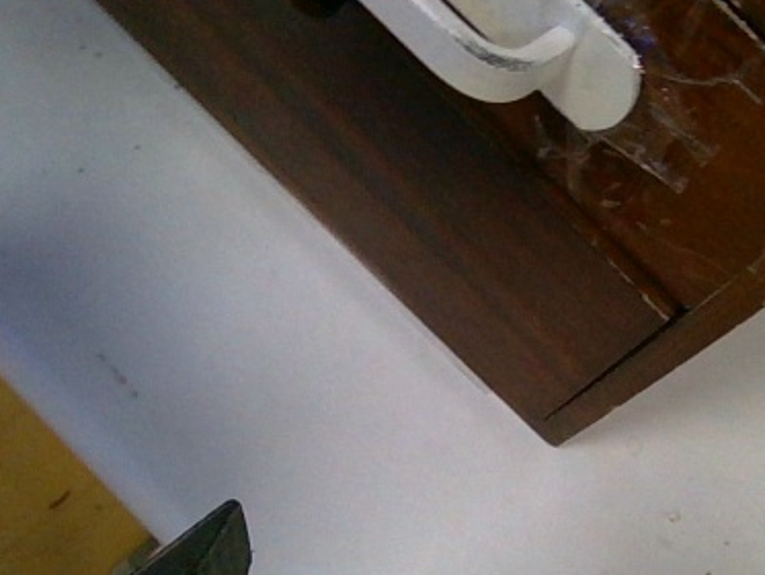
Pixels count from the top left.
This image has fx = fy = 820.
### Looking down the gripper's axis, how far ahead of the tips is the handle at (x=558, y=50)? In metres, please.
Approx. 0.140 metres.

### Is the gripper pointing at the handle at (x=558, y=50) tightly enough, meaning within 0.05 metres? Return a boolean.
True

